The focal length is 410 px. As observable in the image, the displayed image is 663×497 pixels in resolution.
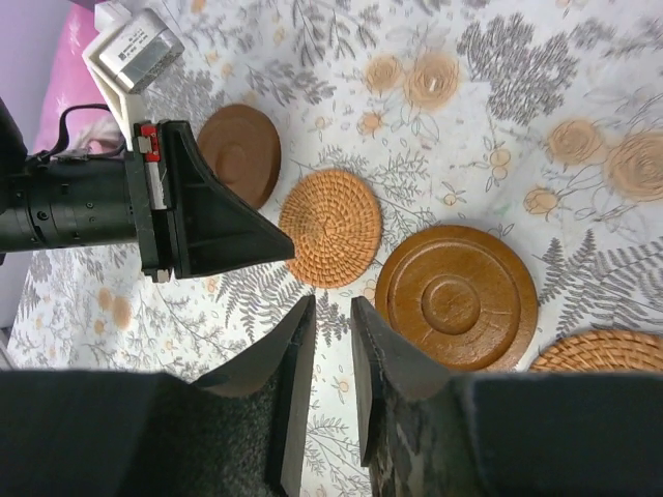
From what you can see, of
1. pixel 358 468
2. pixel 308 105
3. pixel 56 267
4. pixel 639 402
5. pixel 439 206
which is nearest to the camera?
pixel 639 402

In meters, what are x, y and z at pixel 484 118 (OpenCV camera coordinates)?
(0.101, -0.091, 0.273)

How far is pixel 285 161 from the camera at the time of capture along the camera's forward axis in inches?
14.24

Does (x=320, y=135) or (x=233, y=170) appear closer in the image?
(x=320, y=135)

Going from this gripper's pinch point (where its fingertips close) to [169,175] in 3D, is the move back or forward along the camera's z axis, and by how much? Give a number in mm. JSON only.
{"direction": "forward", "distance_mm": 93}

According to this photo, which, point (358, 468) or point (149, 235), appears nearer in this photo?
point (149, 235)

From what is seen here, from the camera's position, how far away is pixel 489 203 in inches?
10.67

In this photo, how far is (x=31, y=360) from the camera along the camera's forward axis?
0.611 metres

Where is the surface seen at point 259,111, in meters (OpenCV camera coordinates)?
(-0.069, -0.130, 0.371)

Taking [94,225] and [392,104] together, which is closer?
[94,225]

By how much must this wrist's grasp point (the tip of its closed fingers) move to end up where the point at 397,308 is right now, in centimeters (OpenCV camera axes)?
(4.6, 2.1, 14.5)

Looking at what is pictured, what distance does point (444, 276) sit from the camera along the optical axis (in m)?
0.279

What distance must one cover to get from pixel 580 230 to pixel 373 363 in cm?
21.5

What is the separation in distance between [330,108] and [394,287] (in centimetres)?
15.8

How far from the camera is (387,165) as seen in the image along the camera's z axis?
0.310 metres

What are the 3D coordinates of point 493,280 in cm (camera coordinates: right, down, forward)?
(10.2, 1.7, 26.1)

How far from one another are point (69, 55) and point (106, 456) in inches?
23.86

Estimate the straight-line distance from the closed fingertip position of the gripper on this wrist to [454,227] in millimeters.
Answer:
151

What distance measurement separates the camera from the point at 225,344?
397 mm

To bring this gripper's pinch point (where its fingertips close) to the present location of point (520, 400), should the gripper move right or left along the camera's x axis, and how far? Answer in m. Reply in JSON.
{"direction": "right", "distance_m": 0.016}

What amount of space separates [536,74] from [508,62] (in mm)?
20

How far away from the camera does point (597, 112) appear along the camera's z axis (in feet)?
0.784

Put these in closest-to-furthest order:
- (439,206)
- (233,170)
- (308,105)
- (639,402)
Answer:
(639,402), (439,206), (308,105), (233,170)

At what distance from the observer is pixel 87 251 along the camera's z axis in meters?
0.532

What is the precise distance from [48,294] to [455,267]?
1.944 feet

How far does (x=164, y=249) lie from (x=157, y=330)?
23.2cm

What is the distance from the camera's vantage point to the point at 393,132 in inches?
12.12
